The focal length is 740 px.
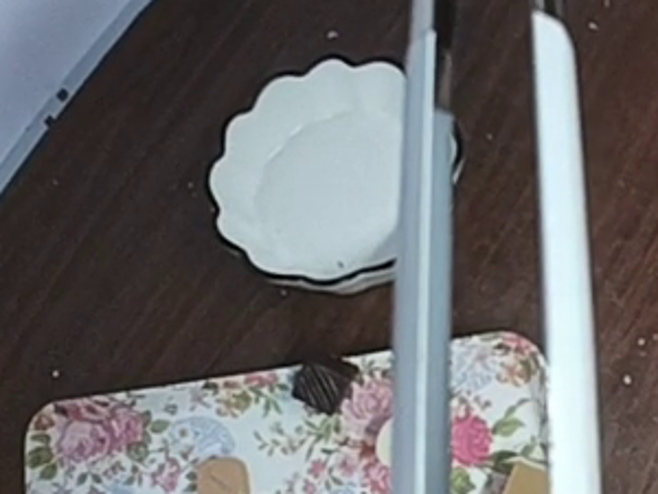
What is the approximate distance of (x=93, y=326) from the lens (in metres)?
0.441

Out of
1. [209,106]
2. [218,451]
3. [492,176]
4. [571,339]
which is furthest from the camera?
[209,106]

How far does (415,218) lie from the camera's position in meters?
0.088

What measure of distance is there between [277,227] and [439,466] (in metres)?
0.351

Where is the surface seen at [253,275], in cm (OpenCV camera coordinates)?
(-4.4, 1.6, 42.5)

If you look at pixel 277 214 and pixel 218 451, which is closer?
pixel 218 451

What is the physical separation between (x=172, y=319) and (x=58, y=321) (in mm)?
83

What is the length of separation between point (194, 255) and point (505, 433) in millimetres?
209

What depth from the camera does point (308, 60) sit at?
1.577ft

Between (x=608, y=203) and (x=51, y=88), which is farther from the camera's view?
(x=51, y=88)

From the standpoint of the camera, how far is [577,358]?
73mm

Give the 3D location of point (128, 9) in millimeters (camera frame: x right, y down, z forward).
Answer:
(-165, -183, 557)

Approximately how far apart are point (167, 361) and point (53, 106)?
0.809 feet

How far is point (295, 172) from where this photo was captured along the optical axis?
17.10 inches

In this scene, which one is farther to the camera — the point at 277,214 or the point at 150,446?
the point at 277,214

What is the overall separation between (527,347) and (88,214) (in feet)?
0.969

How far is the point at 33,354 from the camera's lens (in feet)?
1.460

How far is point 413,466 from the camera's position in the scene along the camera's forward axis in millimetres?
74

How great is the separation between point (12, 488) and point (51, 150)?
233mm

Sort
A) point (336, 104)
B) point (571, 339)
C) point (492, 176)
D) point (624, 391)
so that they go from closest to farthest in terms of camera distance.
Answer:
1. point (571, 339)
2. point (624, 391)
3. point (492, 176)
4. point (336, 104)

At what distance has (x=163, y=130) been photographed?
48.9 cm

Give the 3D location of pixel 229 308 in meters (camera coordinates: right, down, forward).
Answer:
(-0.057, 0.035, 0.421)

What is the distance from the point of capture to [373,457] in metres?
0.361
